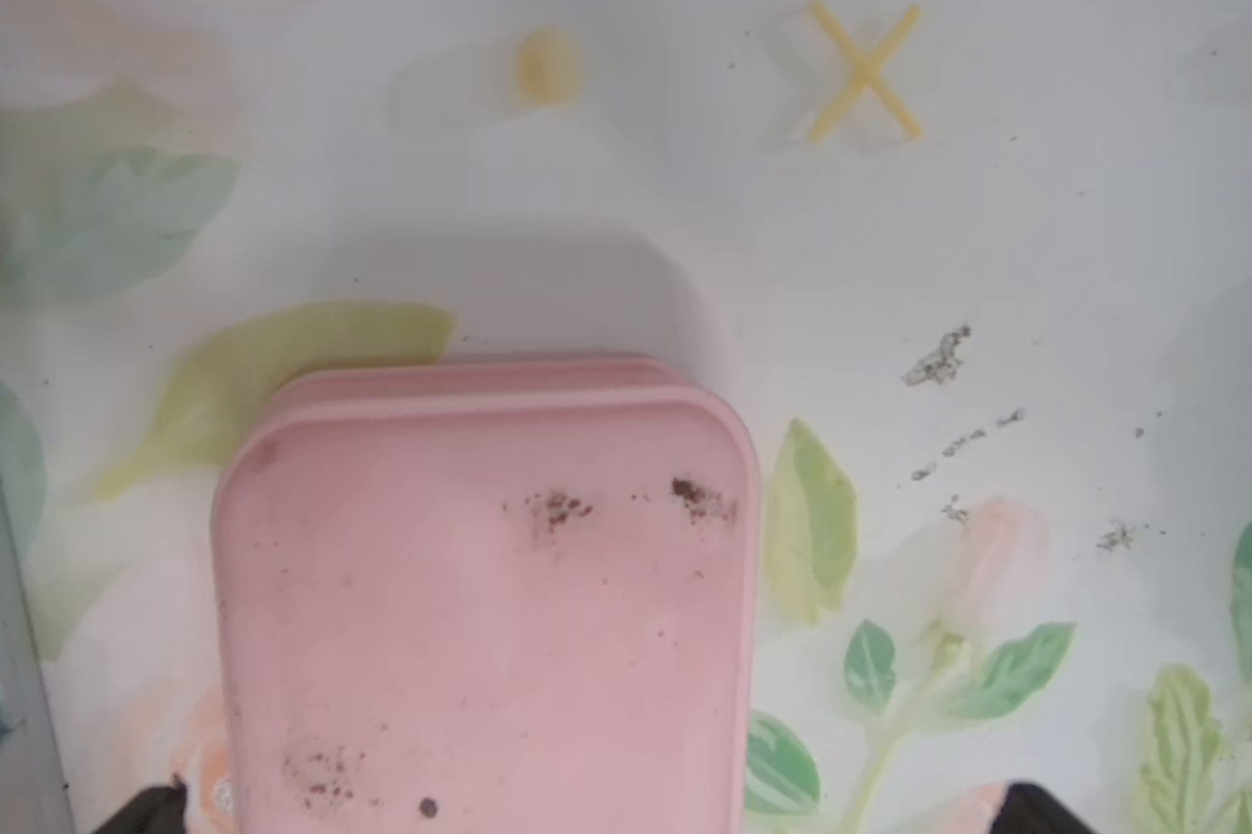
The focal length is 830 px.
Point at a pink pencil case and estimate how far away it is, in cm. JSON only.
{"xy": [481, 529], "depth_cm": 12.5}
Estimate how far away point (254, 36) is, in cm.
13.2
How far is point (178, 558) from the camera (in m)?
0.14
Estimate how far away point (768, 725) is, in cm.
18.2
